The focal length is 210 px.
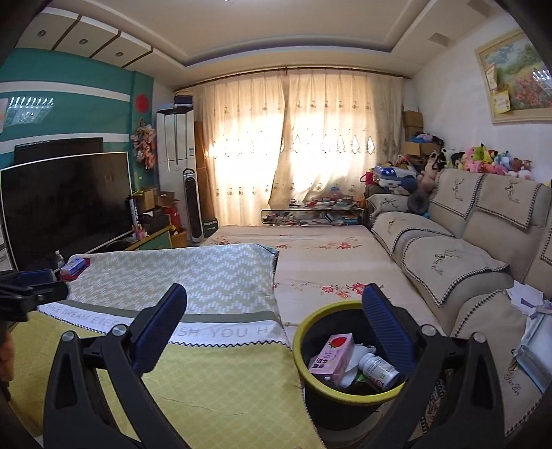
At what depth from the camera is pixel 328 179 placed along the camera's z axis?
2.745 metres

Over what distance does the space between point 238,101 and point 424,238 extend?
107.90 inches

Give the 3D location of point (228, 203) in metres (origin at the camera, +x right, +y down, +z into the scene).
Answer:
(-0.642, -0.332, 2.973)

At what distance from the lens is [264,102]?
2.521m

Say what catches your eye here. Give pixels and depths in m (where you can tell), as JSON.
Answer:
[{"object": "pink strawberry milk carton", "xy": [331, 355], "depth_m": 0.325}, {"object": "beige sofa", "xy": [465, 256]}, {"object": "white bottle", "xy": [377, 371], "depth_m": 0.276}, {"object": "television", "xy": [66, 204]}]

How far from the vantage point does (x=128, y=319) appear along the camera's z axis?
0.911ft

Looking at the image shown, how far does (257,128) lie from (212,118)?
0.700 metres

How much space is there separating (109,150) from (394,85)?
3671 millimetres

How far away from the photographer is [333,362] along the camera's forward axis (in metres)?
0.305

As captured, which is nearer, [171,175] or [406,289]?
[406,289]

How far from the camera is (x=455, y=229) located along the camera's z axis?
1.243m

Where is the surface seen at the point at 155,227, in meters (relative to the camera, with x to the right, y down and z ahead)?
(-1.241, 0.002, 1.985)

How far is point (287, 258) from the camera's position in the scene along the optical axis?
1.700m

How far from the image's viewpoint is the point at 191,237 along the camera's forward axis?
254.7cm

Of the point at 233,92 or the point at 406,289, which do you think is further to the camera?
the point at 233,92

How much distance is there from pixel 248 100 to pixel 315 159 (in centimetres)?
123.4

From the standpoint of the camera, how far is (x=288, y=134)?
8.651 feet
